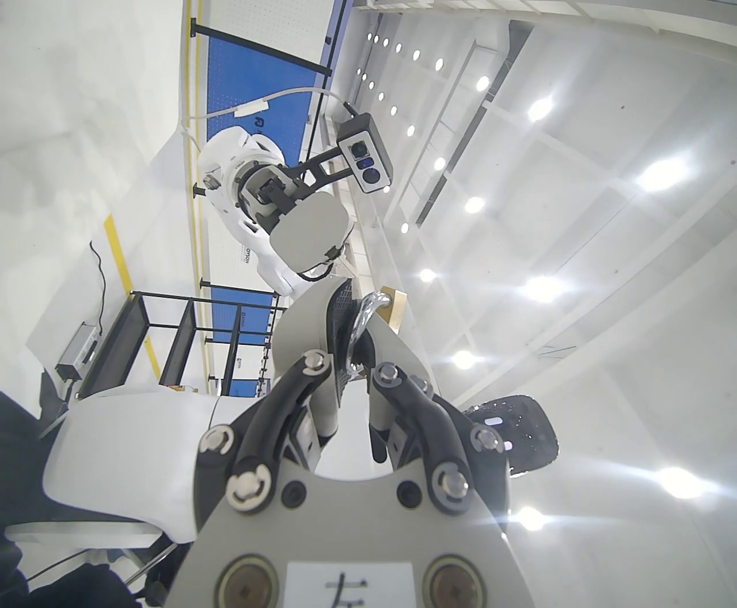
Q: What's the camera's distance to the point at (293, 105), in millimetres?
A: 2451 millimetres
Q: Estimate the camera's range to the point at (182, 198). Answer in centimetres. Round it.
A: 266 centimetres
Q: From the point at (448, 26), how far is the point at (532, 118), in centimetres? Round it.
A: 284 centimetres
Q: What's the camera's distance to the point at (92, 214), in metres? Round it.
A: 0.31 metres
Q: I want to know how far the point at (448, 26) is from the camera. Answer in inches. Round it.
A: 190 inches
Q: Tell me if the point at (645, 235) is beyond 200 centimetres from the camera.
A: Yes
